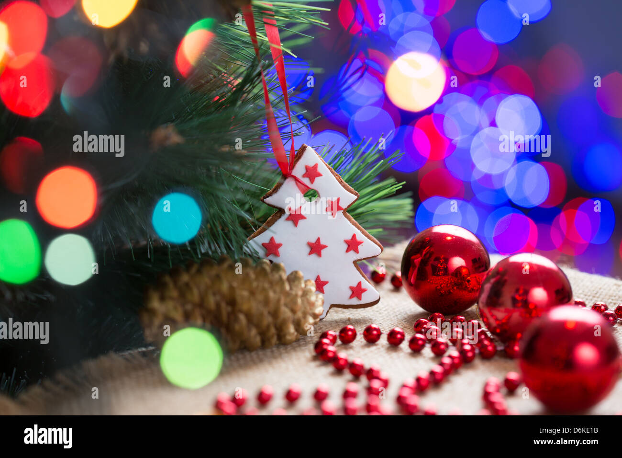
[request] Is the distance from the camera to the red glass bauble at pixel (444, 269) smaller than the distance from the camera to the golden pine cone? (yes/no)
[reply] no
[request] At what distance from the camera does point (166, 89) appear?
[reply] 264 millimetres
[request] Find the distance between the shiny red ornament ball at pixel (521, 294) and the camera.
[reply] 287 millimetres
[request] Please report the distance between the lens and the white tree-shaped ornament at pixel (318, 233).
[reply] 330 millimetres
